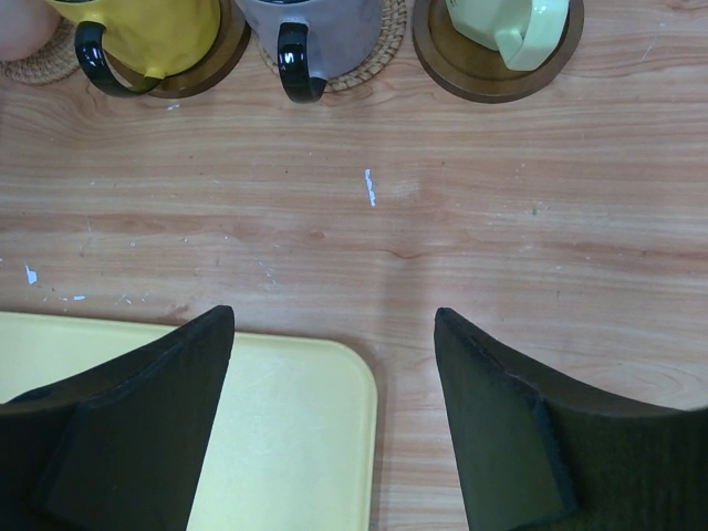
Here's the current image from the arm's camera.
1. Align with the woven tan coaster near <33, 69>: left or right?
left
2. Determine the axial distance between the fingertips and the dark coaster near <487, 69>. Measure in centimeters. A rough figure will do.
20
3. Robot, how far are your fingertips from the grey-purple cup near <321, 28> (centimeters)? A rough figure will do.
16
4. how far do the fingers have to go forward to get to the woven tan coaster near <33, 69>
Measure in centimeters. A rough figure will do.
24
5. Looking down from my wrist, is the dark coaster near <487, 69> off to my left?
no
